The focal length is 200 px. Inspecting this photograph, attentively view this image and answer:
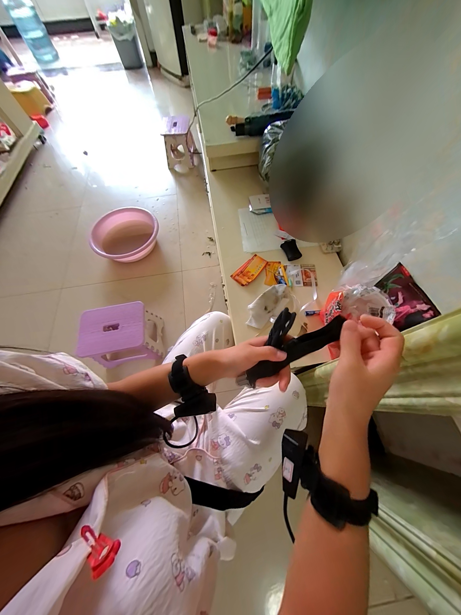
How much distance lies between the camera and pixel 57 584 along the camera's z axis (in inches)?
4.78

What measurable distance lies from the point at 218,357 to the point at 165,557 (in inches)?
7.93

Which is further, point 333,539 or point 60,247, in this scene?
point 60,247

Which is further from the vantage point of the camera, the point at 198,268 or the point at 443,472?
the point at 198,268

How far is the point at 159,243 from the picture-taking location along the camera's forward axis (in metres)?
1.096

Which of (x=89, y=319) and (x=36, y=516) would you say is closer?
(x=36, y=516)

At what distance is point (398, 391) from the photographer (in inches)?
11.14

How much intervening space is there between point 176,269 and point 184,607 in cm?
101.8

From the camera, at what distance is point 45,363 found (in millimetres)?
248

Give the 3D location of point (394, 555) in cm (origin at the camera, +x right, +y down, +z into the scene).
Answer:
(28.1, 42.4, 34.4)

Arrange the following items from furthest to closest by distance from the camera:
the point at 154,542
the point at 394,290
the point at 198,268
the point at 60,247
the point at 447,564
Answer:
the point at 60,247 > the point at 198,268 > the point at 394,290 > the point at 447,564 > the point at 154,542

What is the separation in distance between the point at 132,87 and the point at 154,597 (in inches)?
116.24

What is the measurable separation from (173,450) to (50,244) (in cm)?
141.5

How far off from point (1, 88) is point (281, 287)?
191.7 cm

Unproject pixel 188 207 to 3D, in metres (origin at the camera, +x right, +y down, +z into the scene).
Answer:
(-0.262, -0.623, 1.254)

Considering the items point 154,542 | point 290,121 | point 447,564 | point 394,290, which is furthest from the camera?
point 290,121

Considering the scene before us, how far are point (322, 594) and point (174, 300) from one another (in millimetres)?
915

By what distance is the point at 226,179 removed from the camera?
936 mm

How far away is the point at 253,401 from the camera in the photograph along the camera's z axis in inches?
18.89

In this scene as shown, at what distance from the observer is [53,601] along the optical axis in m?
0.116

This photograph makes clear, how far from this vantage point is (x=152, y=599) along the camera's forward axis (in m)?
0.148

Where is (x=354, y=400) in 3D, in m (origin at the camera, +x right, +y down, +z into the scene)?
(0.129, 0.097, 0.209)

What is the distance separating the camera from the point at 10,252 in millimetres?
1129
